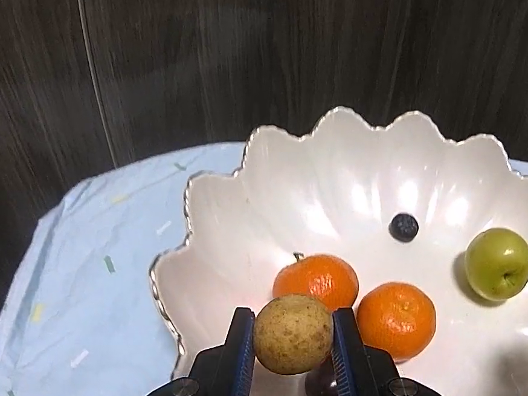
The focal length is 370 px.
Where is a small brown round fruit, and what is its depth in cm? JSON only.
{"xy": [293, 335], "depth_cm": 10.4}
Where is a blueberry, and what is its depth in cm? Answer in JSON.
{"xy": [405, 226], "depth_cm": 25.9}
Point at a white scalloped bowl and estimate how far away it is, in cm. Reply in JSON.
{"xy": [418, 170], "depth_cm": 27.2}
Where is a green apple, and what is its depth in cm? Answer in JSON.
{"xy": [498, 262], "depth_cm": 20.4}
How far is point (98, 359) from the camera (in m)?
0.19
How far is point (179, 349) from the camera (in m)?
0.14
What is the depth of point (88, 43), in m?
0.26
